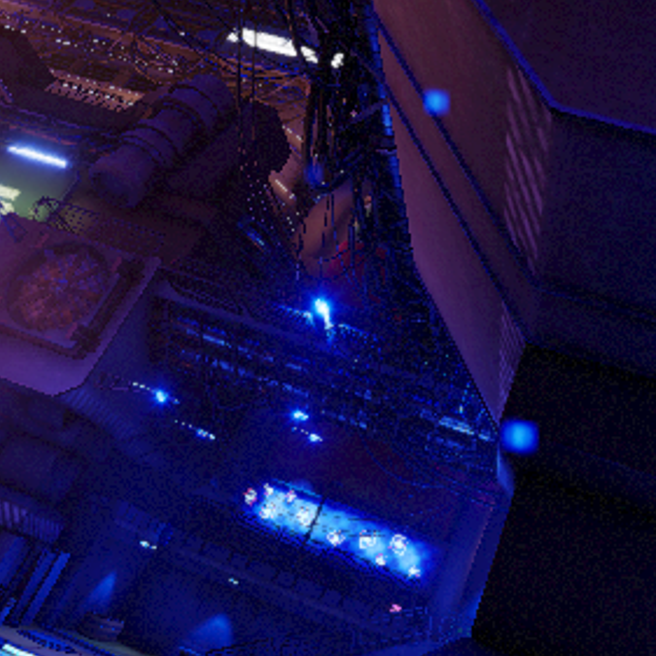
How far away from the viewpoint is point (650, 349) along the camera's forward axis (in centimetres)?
811

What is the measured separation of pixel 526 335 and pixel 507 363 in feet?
6.73

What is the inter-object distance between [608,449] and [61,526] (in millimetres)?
28545

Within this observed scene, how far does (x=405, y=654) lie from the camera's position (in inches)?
1187

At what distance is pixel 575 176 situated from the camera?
19.7 feet

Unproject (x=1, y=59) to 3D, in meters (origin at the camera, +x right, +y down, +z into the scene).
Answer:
(-19.13, -16.45, 48.08)

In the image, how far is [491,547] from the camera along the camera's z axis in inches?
1951

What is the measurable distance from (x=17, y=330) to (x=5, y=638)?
10159 mm

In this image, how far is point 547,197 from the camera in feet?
21.2

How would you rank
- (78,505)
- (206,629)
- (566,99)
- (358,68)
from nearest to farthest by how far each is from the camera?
(566,99)
(358,68)
(78,505)
(206,629)

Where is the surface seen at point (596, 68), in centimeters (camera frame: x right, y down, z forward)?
(211, -204, 543)

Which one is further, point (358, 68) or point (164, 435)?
point (164, 435)

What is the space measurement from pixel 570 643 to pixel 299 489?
39196mm

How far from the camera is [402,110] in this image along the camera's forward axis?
1101 cm

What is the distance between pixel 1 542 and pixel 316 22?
75.8 ft

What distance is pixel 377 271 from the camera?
25.4 metres

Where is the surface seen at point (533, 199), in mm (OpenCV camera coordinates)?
(1985, -1238, 6857)

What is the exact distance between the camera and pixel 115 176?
3604 cm

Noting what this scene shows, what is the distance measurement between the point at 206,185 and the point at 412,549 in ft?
76.6

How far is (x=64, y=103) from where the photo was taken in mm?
47147

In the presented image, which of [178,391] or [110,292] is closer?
[110,292]

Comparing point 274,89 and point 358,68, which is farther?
point 274,89

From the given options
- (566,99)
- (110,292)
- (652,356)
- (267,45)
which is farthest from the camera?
(267,45)
